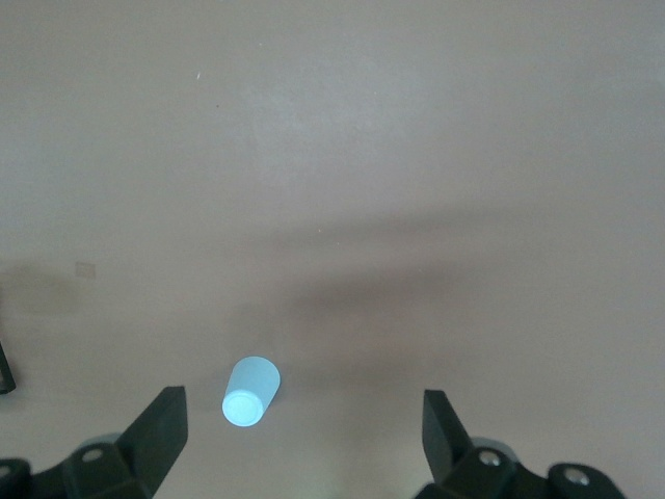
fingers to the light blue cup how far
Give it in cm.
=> 43.4cm
